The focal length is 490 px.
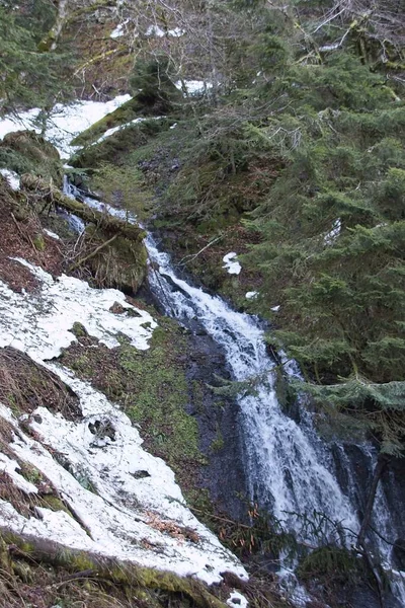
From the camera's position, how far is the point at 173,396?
738 centimetres

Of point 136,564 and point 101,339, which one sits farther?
point 101,339

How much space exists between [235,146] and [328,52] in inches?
118

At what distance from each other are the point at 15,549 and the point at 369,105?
6.42 m

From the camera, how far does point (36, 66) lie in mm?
7535

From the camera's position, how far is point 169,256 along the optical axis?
1152 cm

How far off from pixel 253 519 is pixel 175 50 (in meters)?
12.0

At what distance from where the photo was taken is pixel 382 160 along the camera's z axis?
5324 mm

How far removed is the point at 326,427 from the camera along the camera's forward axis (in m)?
5.61

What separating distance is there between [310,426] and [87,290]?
4557 mm

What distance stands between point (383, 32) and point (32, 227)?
7.85 meters

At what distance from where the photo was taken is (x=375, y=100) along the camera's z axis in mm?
6547

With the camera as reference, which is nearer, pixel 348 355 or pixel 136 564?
pixel 136 564

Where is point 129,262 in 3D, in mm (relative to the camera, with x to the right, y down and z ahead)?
(-1462, -817, 9844)

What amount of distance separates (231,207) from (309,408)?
6467 mm

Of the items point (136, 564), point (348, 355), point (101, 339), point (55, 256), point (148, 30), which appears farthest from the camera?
point (148, 30)

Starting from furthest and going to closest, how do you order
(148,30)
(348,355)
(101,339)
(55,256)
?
(148,30)
(55,256)
(101,339)
(348,355)

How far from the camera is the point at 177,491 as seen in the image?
583cm

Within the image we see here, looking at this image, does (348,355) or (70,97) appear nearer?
(348,355)

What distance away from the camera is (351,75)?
21.9 feet

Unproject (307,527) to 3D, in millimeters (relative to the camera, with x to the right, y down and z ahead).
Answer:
(1251, 2665, 5898)

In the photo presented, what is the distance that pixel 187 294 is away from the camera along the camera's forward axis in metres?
10.4

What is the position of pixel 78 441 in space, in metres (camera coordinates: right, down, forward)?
(-1.41, 1.55, 5.60)
